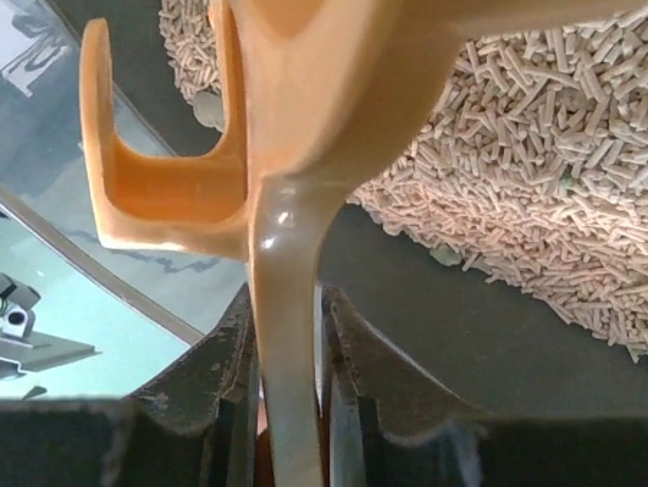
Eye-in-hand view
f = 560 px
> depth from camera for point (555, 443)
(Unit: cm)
3.4
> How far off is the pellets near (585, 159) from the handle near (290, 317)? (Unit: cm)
7.7
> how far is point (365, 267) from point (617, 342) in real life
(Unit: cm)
7.8
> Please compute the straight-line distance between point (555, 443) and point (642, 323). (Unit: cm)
13.8
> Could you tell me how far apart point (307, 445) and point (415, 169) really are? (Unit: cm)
8.5
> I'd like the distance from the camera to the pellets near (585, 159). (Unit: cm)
12.6
